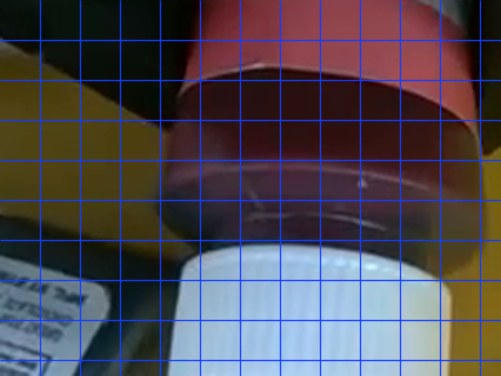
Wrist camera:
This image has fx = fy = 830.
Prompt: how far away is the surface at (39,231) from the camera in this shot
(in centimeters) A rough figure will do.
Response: 9

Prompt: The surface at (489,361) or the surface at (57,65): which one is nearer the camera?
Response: surface at (57,65)

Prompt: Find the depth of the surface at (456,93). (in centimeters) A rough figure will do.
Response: 8

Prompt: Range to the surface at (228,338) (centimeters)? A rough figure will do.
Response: 7

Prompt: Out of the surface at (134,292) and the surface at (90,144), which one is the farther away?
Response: surface at (90,144)

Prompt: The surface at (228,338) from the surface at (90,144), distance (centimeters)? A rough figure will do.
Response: 6

